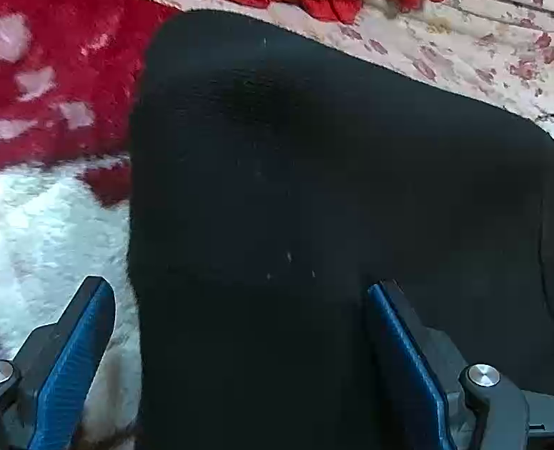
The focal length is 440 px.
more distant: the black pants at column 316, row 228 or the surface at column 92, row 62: surface at column 92, row 62
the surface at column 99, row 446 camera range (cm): 11.8
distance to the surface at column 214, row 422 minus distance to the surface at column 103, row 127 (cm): -6.1
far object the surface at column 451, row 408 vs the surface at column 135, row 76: surface at column 135, row 76
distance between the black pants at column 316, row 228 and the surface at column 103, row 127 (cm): 9.7
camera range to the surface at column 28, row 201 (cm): 13.6
